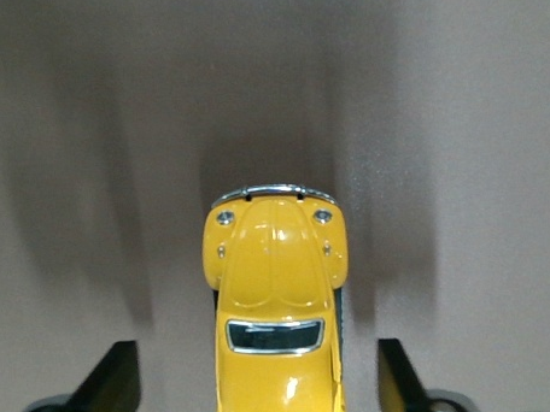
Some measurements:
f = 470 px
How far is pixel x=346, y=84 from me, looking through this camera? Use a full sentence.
Pixel x=346, y=84 has a depth from the camera of 5.8 inches.
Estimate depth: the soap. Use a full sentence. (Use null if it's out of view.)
null
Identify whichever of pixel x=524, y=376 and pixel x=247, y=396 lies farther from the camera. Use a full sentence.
Between pixel x=524, y=376 and pixel x=247, y=396, the more distant from the lens is pixel x=524, y=376.
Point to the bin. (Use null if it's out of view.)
null
